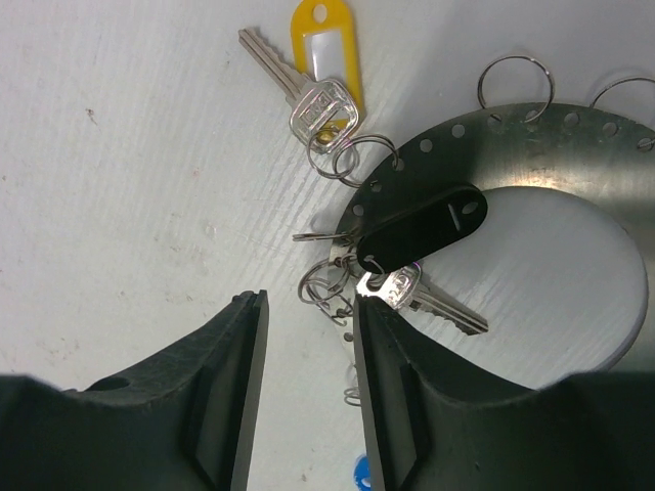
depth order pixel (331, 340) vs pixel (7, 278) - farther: pixel (7, 278)
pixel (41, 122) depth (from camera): 19.2 centimeters
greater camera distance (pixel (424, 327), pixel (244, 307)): pixel (424, 327)
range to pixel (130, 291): 21.2 centimeters
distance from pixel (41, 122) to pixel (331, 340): 16.0 centimeters
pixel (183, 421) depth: 6.1 centimeters
